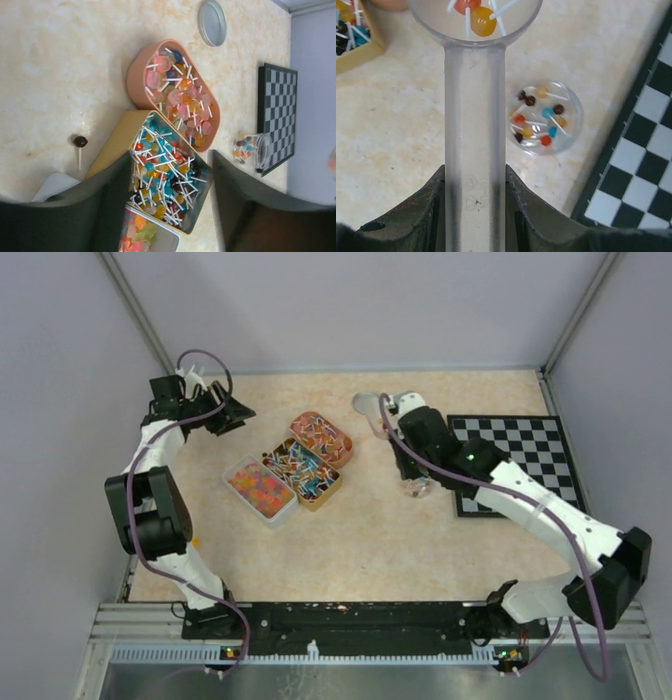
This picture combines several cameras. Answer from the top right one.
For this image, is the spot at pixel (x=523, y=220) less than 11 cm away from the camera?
yes

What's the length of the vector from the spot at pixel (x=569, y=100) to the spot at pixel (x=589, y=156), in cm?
7.8 cm

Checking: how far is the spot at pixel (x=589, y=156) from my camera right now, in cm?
37.7 cm

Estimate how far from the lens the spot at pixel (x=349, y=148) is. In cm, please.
33.7 cm

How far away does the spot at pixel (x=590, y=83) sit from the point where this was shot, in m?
0.375 m

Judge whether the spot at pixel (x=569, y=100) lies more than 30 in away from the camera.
no

